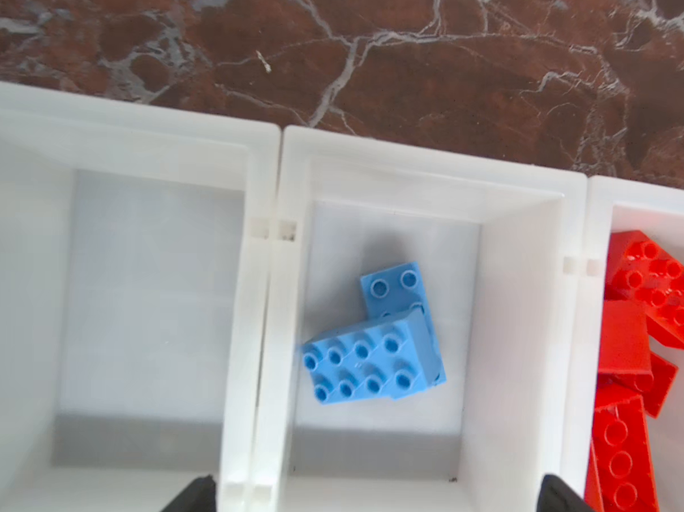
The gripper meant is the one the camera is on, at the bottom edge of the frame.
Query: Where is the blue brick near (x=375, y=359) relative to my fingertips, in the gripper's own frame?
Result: 0.2 cm right, 2.1 cm down and 8.3 cm forward.
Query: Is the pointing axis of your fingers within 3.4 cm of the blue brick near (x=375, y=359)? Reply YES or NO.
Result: YES.
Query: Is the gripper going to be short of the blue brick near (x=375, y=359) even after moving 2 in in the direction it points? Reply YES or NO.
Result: YES.
